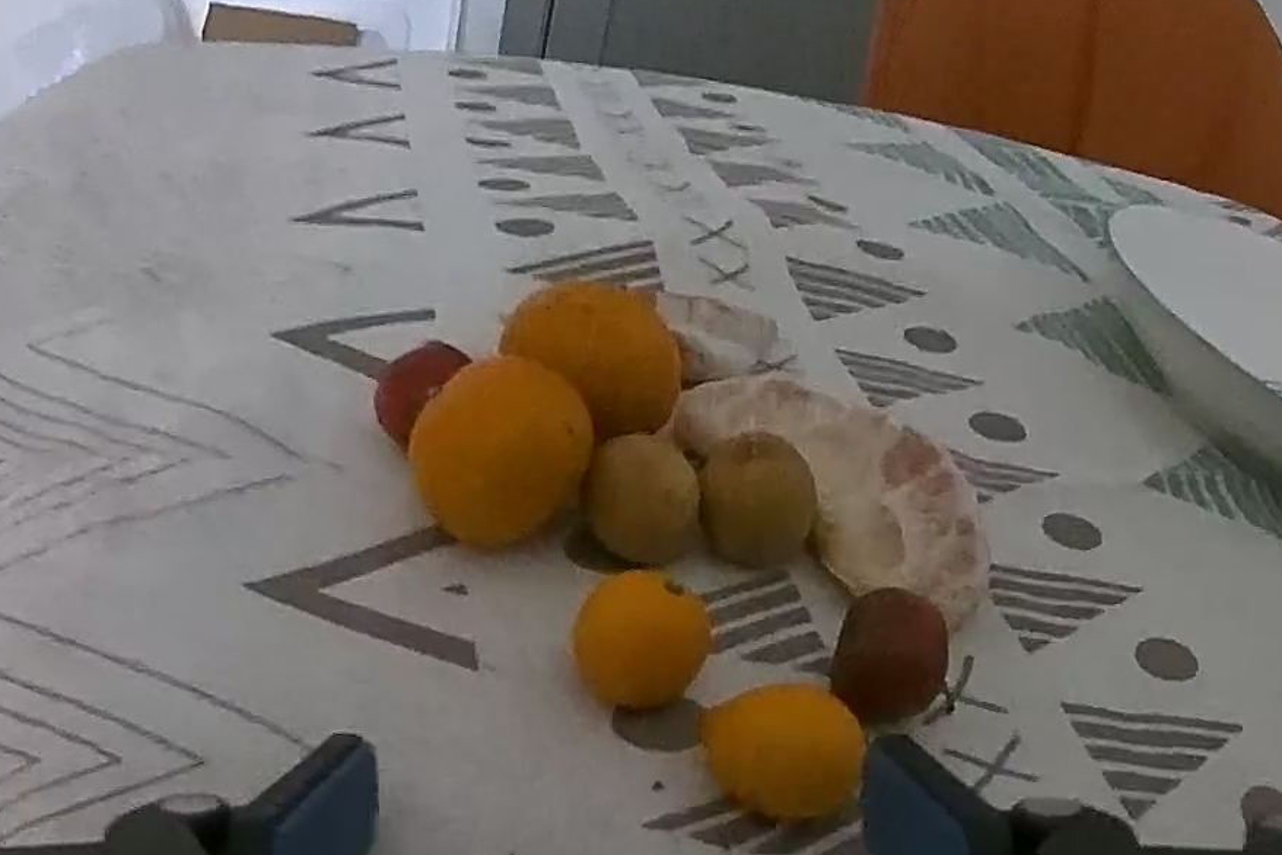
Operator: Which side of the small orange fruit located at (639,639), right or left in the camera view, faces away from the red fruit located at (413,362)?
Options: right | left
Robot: right
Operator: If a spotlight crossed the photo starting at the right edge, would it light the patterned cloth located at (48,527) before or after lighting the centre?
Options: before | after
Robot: after
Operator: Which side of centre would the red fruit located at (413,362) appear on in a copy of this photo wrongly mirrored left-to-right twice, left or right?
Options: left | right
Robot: left
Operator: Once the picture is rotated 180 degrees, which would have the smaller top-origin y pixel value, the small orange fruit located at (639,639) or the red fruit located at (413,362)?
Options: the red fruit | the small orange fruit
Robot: the small orange fruit
